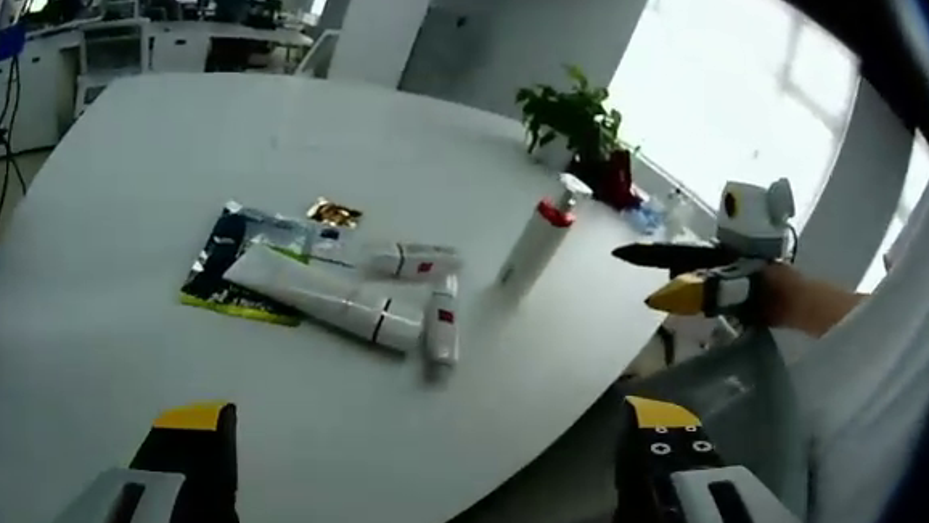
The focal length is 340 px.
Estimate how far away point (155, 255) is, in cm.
26.9
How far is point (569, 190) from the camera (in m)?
0.33
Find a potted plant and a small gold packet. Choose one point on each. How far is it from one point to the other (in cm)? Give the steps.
Potted plant: pixel (581, 123), depth ≈ 92.7 cm
Small gold packet: pixel (333, 211), depth ≈ 43.2 cm
Difference across the image ≈ 69.3 cm
Depth difference = 92.7 - 43.2 = 49.5 cm
Straight-line distance = sqrt(difference across the image^2 + depth difference^2) = sqrt(69.3^2 + 49.5^2) = 85.2 cm
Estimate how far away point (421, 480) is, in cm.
20.8
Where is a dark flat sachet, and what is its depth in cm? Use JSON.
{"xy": [216, 267], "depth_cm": 28.9}
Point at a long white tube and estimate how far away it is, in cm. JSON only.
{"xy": [327, 301], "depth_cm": 28.7}
